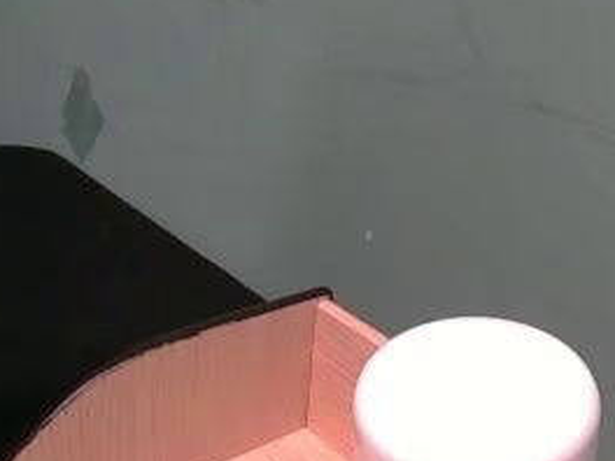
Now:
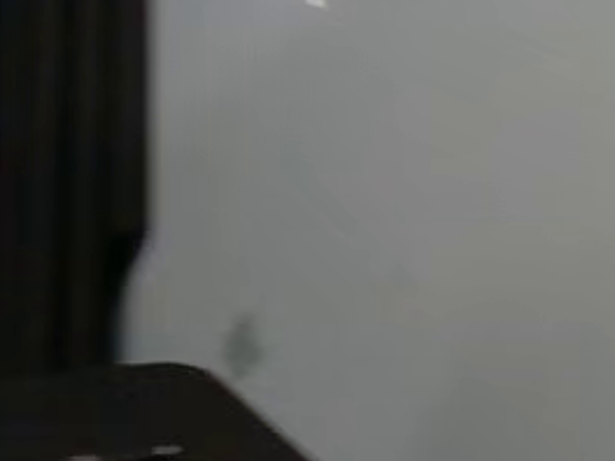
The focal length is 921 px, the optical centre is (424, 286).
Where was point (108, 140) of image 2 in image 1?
out of view
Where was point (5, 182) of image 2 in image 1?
out of view
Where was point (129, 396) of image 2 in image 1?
out of view
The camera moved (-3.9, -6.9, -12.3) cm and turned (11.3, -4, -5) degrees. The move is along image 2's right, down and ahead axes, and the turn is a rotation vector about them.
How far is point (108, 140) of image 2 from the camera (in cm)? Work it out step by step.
Match in image 1: out of view, so can't triangulate
Estimated depth ≈ 98.5 cm
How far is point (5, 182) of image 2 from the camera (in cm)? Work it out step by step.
Match in image 1: out of view, so can't triangulate
Estimated depth ≈ 96.9 cm
